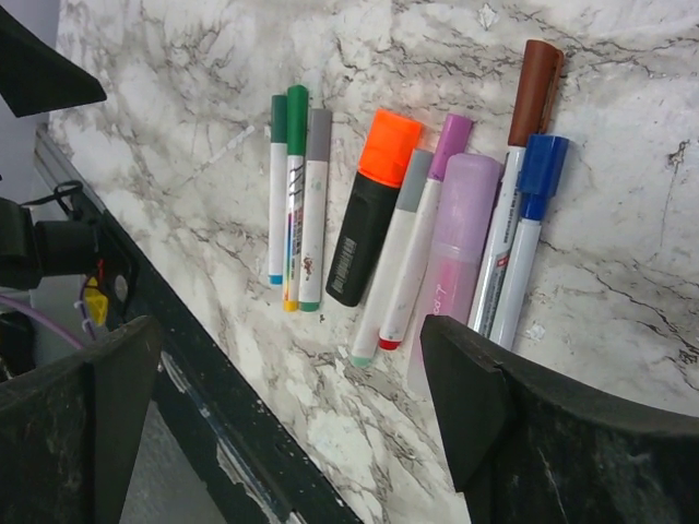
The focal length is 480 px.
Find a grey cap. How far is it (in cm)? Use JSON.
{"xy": [321, 115], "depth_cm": 27.6}
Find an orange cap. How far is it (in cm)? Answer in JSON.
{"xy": [392, 141], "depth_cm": 23.5}
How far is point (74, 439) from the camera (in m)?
0.093
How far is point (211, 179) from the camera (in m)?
0.379
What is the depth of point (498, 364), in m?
0.099
